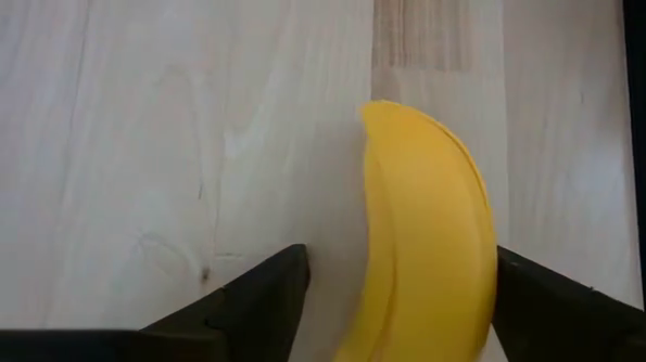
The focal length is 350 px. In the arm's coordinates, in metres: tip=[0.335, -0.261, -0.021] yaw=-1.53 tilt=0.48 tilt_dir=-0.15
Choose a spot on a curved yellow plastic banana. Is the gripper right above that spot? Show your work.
Curved yellow plastic banana: at (422, 249)
Going straight down, the gripper lands at: (383, 259)
Gap right in the image: about 0.006 m
Gap up in the image: about 0.003 m
Image right, in the arm's axes = (cos(yaw), sin(yaw)) = (cos(-1.53), sin(-1.53)) = (0.041, -0.999)
Image up, in the arm's axes = (-sin(yaw), cos(yaw)) = (0.999, 0.041)
Move = gap right * image right + gap up * image up = 0.006 * (0.041, -0.999) + 0.003 * (0.999, 0.041) = (0.003, -0.006) m
Goal = tip + move = (0.335, -0.261) + (0.003, -0.006) = (0.338, -0.267) m
Length of the move = sqrt(0.003^2 + (-0.006)^2) = 0.007 m
Lined up (within 0.02 m)? 0.007 < 0.02, so yes
